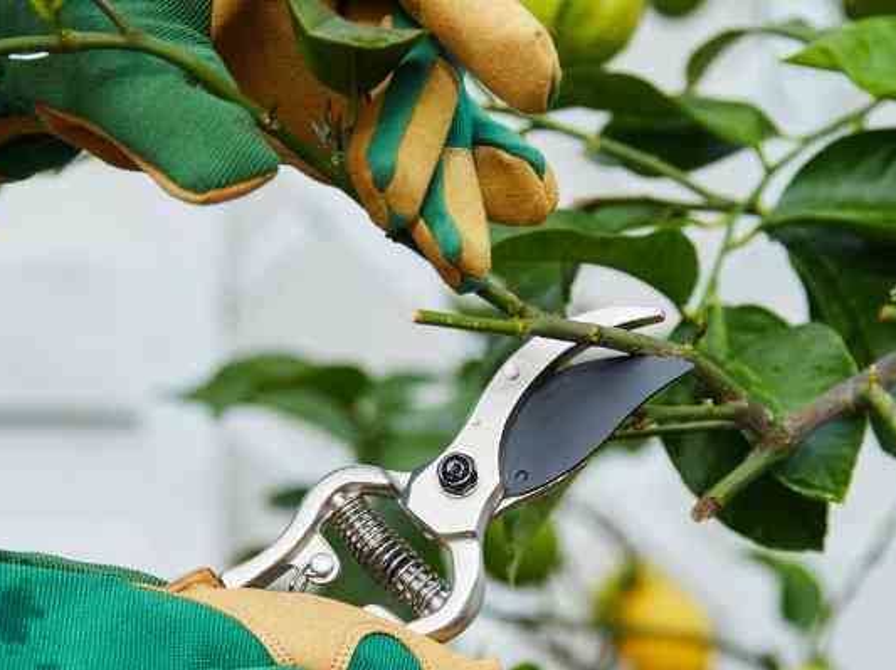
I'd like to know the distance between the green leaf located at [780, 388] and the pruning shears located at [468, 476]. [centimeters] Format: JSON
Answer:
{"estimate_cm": 12.3}
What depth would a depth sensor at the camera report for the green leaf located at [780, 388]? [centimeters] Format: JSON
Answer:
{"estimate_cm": 73.8}
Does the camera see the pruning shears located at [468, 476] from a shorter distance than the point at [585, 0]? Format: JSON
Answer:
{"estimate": true}
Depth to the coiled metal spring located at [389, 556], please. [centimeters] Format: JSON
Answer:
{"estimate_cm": 64.4}
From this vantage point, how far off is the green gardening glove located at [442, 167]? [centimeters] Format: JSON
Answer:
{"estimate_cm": 62.5}
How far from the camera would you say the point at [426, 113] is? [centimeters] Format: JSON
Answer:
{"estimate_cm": 61.7}
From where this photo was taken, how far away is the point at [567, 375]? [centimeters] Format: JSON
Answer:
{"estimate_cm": 66.9}
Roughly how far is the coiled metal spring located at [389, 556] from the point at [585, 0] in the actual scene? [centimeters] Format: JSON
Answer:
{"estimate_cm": 25.3}
